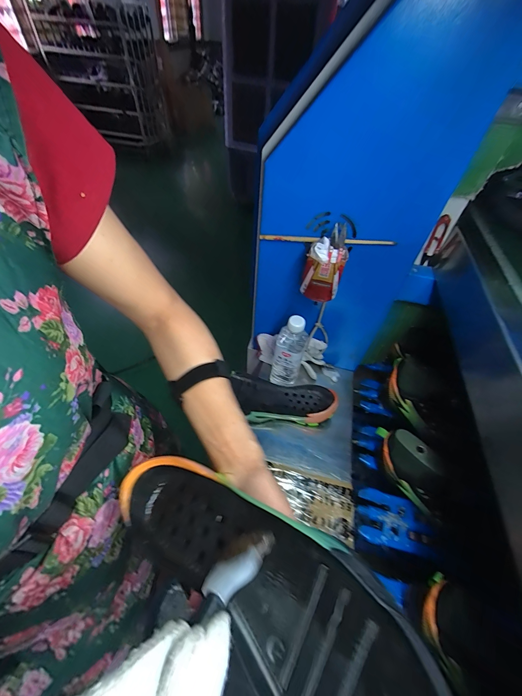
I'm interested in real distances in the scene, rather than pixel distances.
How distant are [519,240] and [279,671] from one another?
605 millimetres

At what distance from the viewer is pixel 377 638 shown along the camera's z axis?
0.185 m

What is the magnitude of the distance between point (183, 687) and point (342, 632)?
0.370 feet

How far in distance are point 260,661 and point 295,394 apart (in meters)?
0.478

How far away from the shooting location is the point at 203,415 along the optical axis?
32.7 cm

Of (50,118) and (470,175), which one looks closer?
(50,118)

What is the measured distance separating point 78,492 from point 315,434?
48.3cm

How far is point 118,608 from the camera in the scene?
382 mm

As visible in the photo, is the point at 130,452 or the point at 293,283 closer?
the point at 130,452

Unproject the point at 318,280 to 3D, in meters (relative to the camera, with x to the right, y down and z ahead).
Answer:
(0.098, -0.116, 0.482)

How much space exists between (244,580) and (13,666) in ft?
1.139

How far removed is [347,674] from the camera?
182mm

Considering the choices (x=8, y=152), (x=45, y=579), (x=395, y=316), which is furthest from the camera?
(x=395, y=316)

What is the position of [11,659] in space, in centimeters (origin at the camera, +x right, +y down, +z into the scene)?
(-28.0, 34.9, 31.7)

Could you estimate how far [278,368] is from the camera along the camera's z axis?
2.099ft

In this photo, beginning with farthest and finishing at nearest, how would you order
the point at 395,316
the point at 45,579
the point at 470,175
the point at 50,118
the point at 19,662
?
the point at 395,316 → the point at 470,175 → the point at 19,662 → the point at 45,579 → the point at 50,118

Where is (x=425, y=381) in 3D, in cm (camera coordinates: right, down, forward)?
(35.6, 7.2, 60.9)

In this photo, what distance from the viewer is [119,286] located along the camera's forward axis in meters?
0.281

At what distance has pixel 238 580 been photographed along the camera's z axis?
20.0 centimetres

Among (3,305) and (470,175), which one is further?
(470,175)

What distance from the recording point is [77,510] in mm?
277

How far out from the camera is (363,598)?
0.652 ft

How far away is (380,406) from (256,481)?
52.9 centimetres
